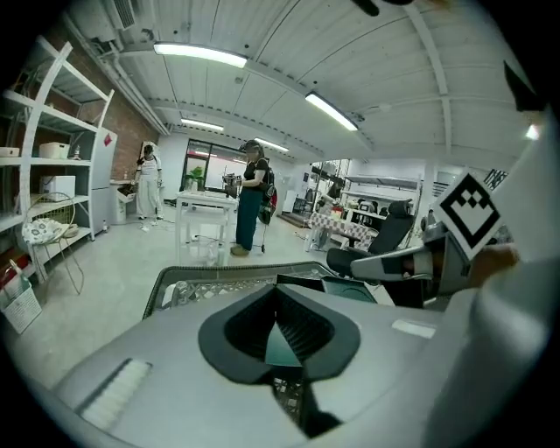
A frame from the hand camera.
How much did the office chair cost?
Can't tell from the photo.
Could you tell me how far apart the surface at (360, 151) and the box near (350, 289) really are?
450 cm
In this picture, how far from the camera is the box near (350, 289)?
32 cm
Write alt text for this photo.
A fisheye view of a bright workshop with shelves, a white table, an office chair and people standing in the background.
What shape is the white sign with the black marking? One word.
Diamond
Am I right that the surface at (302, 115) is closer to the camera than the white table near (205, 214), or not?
nope
